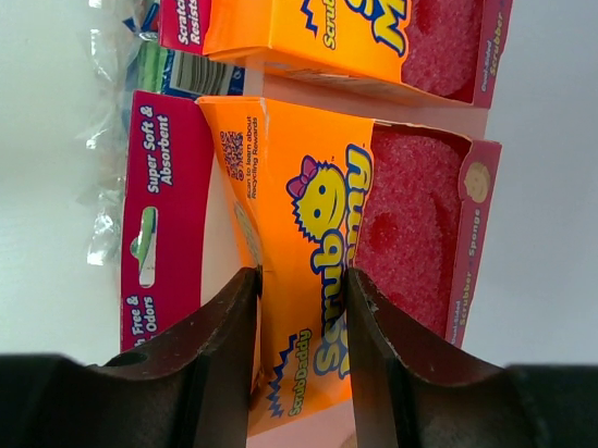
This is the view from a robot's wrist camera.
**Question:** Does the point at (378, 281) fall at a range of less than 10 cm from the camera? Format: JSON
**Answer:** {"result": false}

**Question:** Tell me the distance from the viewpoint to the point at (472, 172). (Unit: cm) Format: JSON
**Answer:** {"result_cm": 17.9}

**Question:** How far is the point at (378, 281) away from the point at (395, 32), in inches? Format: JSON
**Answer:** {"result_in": 3.7}

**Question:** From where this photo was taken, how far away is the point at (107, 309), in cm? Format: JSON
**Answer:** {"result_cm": 35.0}

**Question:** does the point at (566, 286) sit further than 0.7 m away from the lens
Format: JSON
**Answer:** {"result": false}

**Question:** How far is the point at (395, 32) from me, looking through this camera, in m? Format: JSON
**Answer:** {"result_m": 0.154}

